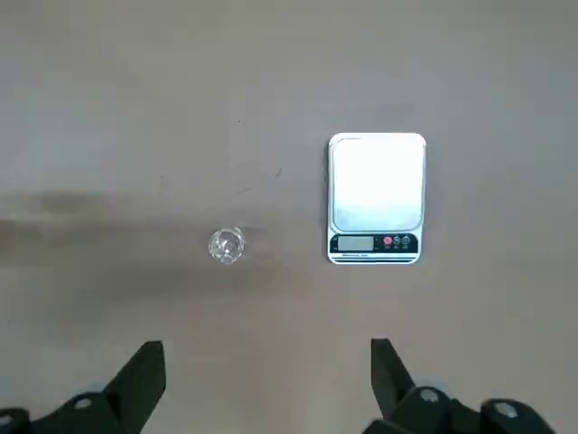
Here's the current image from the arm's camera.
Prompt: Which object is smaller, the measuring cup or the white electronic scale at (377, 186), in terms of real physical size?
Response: measuring cup

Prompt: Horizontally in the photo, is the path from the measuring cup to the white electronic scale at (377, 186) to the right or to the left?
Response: right

